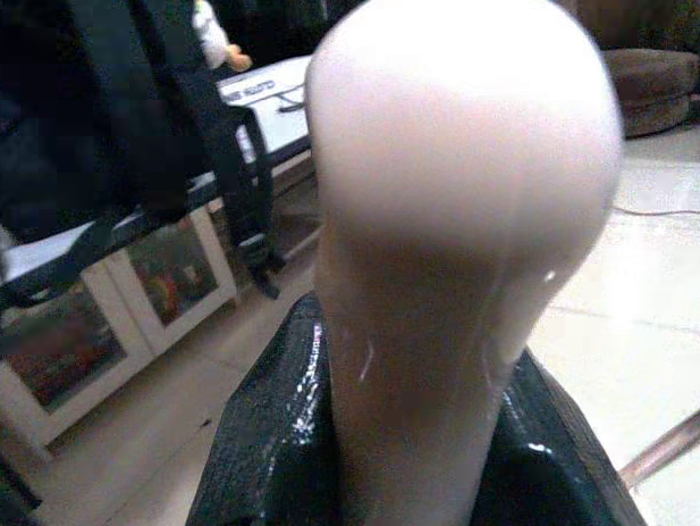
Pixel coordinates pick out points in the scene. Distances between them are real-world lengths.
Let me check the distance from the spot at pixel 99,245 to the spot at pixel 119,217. 3.8 cm
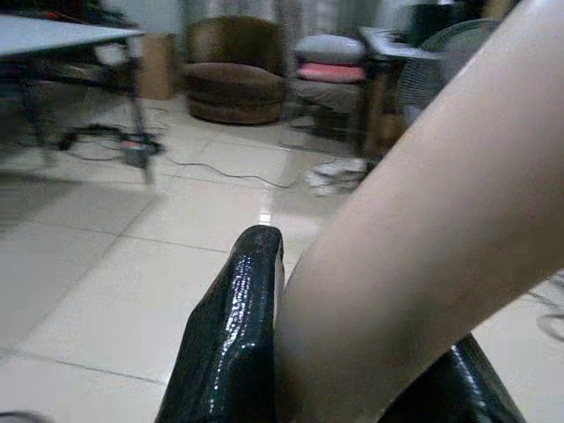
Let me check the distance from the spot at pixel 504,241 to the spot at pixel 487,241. 0.2 cm
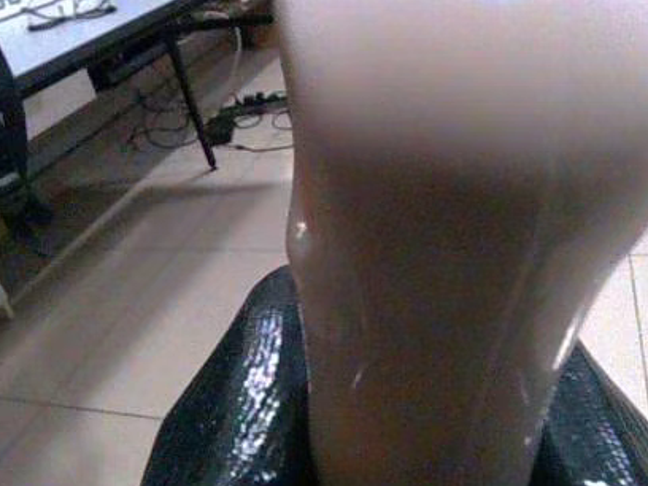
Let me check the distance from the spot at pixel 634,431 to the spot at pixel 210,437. 4.2 cm
